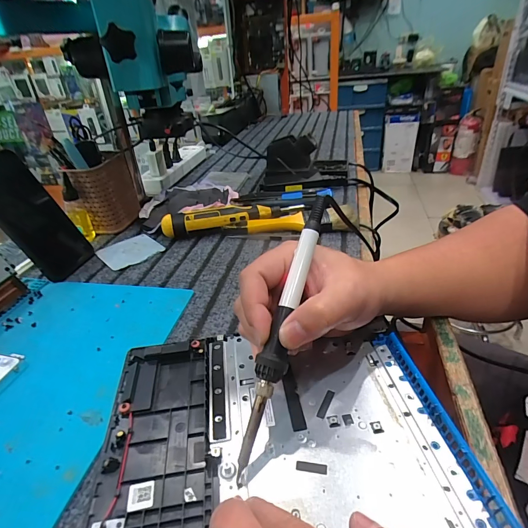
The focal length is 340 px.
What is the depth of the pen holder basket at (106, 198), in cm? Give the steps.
Edge pixels: (95, 166), (121, 232)
Actual size across the line of sight ≈ 11.2 cm
Size in pixels = √((121 − 95)² + (232 − 166)²) = 71 px
Depth = focal length × actual size ÷ size in pixels = 340 × 11.2 ÷ 71 = 53.6 cm
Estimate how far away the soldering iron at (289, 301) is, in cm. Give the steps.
Edge pixels: (325, 198), (238, 486)
Actual size across the line of sight ≈ 21.3 cm
Size in pixels = √((325 − 238)² + (486 − 198)²) = 301 px
Depth = focal length × actual size ÷ size in pixels = 340 × 21.3 ÷ 301 = 24.1 cm
